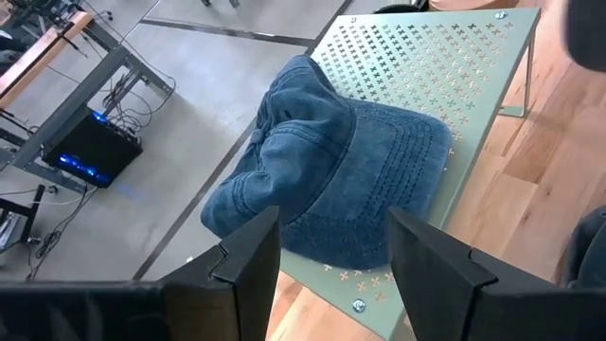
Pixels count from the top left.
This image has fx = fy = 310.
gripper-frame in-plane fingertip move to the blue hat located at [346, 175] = 2.1 cm to the right and 2.7 cm down
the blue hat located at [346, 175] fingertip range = 12.9 cm
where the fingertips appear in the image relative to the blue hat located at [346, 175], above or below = below
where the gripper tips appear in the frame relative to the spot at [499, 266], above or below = above
